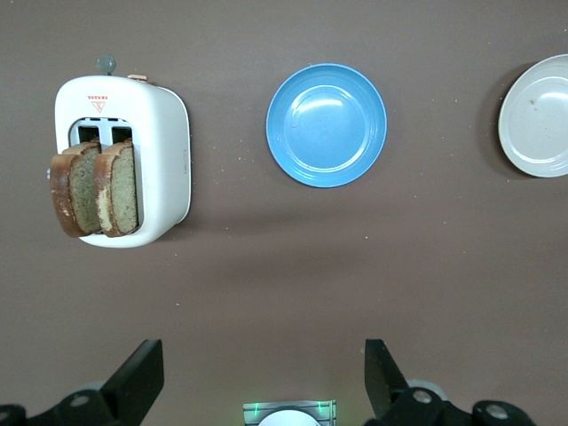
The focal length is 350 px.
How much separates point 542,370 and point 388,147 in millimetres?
580

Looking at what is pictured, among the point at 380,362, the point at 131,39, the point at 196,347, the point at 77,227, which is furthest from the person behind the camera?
the point at 196,347

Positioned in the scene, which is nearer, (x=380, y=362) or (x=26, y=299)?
(x=380, y=362)

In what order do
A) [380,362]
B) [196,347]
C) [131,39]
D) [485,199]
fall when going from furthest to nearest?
[196,347], [485,199], [131,39], [380,362]

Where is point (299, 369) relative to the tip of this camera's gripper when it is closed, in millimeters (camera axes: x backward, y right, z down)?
(-535, 36, 249)

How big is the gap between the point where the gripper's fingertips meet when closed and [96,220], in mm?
353

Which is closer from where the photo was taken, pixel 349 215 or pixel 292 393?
pixel 349 215

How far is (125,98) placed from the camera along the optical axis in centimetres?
41.9

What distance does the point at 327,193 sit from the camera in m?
0.615

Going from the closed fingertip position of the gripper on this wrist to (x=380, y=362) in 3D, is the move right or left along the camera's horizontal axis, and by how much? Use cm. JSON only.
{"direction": "right", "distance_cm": 4.5}

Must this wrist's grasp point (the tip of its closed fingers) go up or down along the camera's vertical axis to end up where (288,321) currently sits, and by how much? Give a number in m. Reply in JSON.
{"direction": "down", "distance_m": 0.143}

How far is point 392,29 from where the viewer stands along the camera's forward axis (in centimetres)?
55.3

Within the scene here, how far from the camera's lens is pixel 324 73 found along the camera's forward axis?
55.1 centimetres

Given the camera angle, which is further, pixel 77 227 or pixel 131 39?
pixel 131 39

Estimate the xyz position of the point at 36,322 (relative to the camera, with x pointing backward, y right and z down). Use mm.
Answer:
(-662, -486, 206)

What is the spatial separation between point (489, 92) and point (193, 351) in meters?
0.722

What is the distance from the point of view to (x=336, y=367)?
700 millimetres

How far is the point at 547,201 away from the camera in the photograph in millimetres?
626

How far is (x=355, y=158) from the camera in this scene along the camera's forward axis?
1.936 feet

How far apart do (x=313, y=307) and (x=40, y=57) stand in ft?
2.084

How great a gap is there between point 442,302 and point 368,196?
26.3 cm

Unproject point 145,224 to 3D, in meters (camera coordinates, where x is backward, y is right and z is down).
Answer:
(-0.455, -0.188, 0.010)

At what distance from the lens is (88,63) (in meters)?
0.554

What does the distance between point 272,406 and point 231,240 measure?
1.226 ft

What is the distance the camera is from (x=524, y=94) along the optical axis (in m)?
0.571

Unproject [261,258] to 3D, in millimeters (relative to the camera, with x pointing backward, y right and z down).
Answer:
(-641, -48, 78)

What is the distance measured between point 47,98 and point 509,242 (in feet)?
2.815
